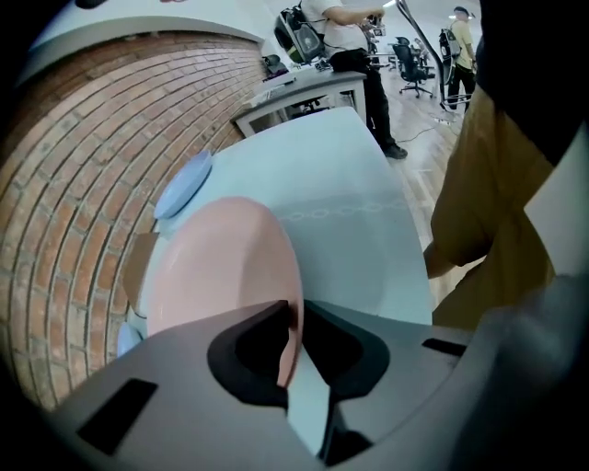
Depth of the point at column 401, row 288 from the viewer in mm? 98 mm
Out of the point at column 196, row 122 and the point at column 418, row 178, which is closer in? The point at column 196, row 122
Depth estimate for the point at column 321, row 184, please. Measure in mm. 179 mm
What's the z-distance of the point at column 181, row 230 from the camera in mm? 178 mm
